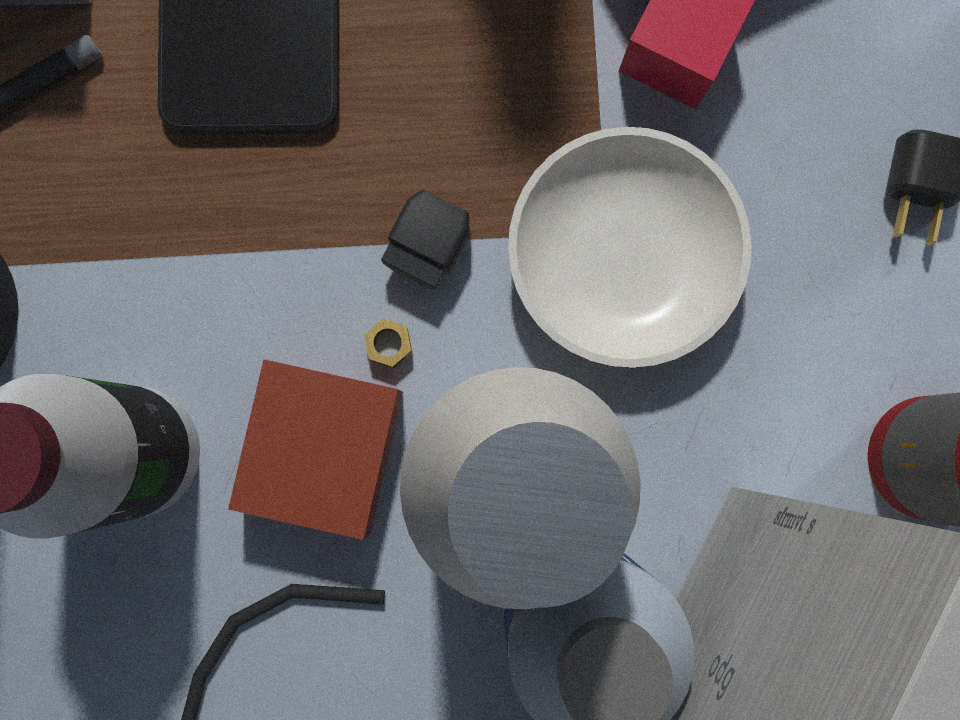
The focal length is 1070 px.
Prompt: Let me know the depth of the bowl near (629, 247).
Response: Around 0.406 meters.

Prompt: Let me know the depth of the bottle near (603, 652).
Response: I'd estimate 0.285 meters.

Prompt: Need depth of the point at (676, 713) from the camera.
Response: The point at (676, 713) sits about 0.329 meters away.

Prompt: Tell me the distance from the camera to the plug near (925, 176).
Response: It's roughly 0.393 meters from the lens.

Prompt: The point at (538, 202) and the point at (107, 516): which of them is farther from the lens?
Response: The point at (538, 202) sits farther back.

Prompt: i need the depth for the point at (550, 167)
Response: The depth is 0.392 meters.

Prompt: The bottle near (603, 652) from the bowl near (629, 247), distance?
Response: They're about 0.173 meters apart.

